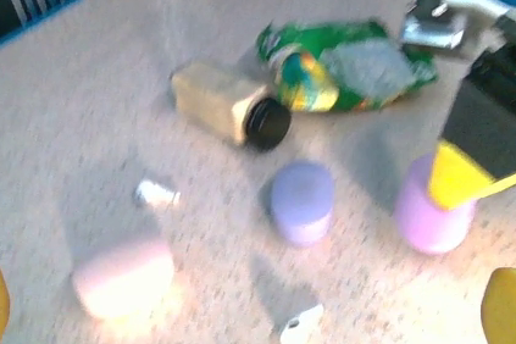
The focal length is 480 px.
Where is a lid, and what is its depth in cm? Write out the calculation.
Pixel: (267, 125)
Endpoints: (252, 145), (280, 104)
Apparent size = √((280 − 252)² + (145 − 104)²) = 50 px
Actual size ≈ 3.9 cm
Depth = focal length × actual size / apparent size = 480 × 3.9 / 50 = 37.4 cm
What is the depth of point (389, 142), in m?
0.382
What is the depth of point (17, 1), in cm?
63.2
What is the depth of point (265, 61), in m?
0.431
